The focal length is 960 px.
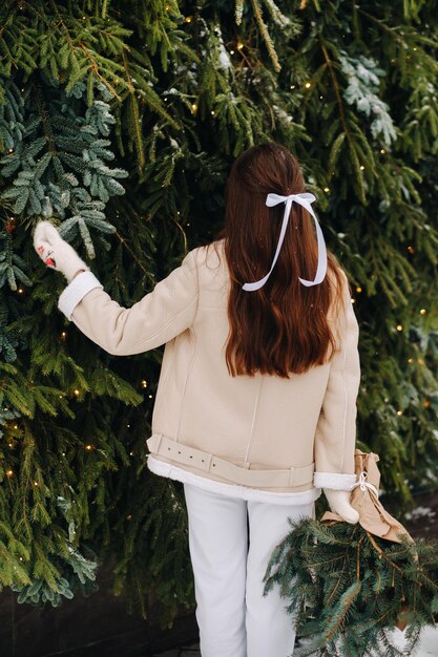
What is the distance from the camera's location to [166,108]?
133 inches

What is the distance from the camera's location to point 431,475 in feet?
15.6

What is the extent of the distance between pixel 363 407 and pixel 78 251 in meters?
1.60

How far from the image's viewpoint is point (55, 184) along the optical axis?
3.04m

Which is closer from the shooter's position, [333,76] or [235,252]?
[235,252]

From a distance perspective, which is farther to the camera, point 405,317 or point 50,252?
point 405,317

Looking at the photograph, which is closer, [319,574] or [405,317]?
[319,574]

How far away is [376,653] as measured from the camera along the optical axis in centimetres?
292

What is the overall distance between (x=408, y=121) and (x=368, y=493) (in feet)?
6.22

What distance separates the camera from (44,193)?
118 inches

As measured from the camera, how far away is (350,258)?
400 centimetres

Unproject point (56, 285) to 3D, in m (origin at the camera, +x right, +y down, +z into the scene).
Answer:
(-0.53, -0.14, 3.11)

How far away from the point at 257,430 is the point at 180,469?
0.91ft

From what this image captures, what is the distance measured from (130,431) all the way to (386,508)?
153 centimetres

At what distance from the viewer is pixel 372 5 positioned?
4.08 metres

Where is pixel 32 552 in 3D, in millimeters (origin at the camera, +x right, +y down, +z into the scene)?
(-628, 754, 3215)

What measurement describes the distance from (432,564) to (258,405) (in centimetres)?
71

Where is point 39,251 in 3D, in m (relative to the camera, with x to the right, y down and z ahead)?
(-0.55, -0.23, 2.90)

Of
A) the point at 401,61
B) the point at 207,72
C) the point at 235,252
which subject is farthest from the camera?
the point at 401,61

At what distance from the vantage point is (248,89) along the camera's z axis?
3.60m

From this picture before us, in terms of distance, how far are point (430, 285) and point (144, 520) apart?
1.74 meters

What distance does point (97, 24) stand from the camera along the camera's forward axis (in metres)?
3.10

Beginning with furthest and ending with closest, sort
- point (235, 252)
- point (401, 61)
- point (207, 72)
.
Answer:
point (401, 61) → point (207, 72) → point (235, 252)
